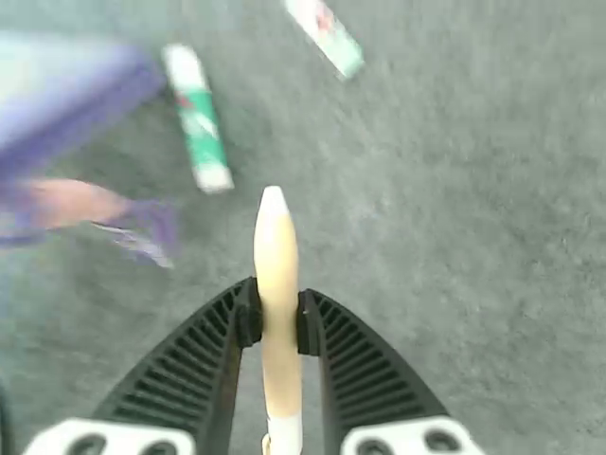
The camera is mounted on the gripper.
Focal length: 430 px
Input: Which of the cream pen near column 275, row 264 and the spot at column 483, row 238 is at the front, depth-wise?
Output: Between the cream pen near column 275, row 264 and the spot at column 483, row 238, the one that comes first in depth is the cream pen near column 275, row 264.
Input: Range to the spot at column 442, row 181?
Output: The spot at column 442, row 181 appears at a camera distance of 295 mm.
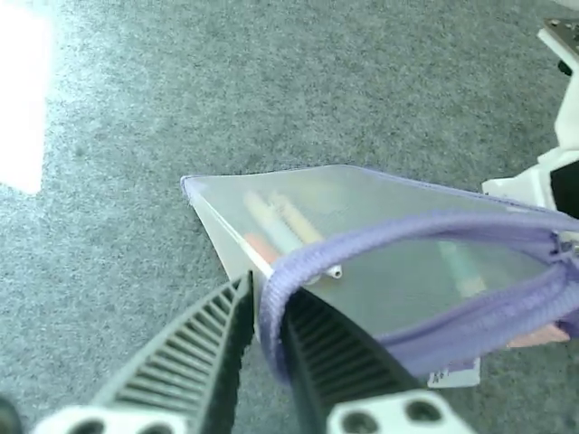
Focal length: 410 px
Input: Which of the spot at column 369, row 391 and the spot at column 452, row 50 is at the front, depth-wise?
Output: Between the spot at column 369, row 391 and the spot at column 452, row 50, the one that comes first in depth is the spot at column 369, row 391.
Input: Range to the spot at column 90, row 287?
Output: The spot at column 90, row 287 appears at a camera distance of 274 mm.
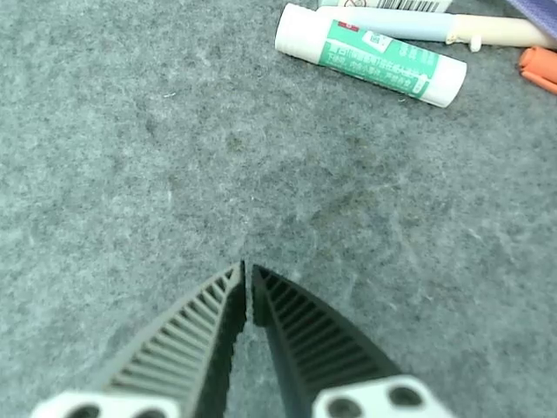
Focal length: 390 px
Input: Which of the spot at column 380, row 393 and the spot at column 53, row 134 is at the front, depth-wise?
Output: Between the spot at column 380, row 393 and the spot at column 53, row 134, the one that comes first in depth is the spot at column 380, row 393.
Input: Range to the glue stick near column 369, row 54?
Output: The glue stick near column 369, row 54 appears at a camera distance of 164 mm.
